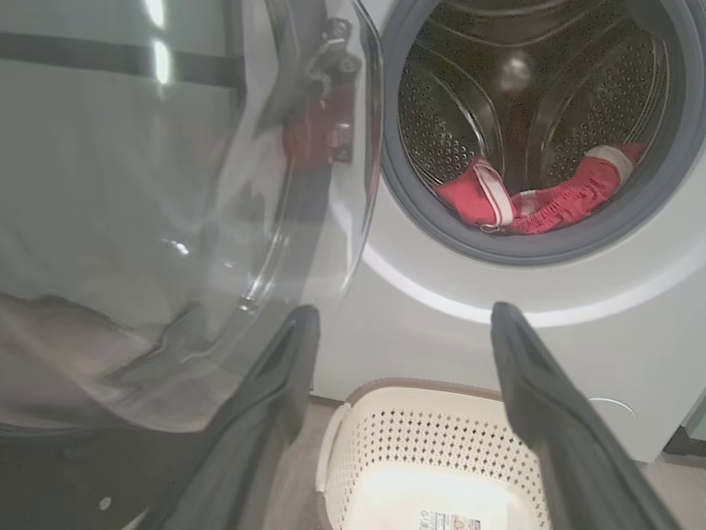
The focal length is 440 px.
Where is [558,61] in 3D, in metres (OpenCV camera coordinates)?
(0.225, -0.225, 0.464)

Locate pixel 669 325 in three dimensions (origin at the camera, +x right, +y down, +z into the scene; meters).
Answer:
(0.394, 0.075, 0.488)

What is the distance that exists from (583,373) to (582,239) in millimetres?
198

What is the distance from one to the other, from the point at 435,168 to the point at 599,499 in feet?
1.848

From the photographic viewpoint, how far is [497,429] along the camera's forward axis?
1.903 ft

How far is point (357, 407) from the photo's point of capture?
0.569 metres

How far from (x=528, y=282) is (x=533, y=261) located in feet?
0.099

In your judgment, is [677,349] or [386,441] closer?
[677,349]

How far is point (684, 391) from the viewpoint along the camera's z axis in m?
0.527

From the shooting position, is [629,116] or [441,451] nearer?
[629,116]

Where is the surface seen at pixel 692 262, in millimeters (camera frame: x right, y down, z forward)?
(391, -5, 451)

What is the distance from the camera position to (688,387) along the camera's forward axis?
52.3 cm

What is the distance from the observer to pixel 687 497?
0.589 meters

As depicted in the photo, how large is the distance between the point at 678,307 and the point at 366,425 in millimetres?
434

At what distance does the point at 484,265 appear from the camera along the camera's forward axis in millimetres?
547

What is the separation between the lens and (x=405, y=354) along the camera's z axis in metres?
0.626

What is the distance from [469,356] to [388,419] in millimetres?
147

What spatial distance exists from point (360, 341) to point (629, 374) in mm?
381

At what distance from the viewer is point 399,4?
439mm

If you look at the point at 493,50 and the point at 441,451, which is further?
the point at 441,451

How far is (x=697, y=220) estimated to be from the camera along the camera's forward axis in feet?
1.444
